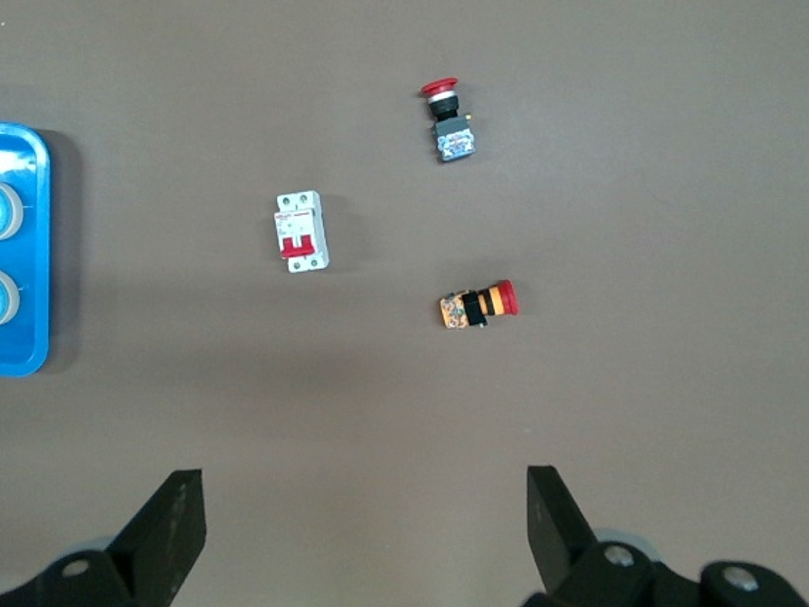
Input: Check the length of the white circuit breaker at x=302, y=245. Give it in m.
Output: 0.075 metres.
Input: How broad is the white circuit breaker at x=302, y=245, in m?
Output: 0.045 metres.
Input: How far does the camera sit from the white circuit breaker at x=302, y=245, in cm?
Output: 52.0 centimetres.
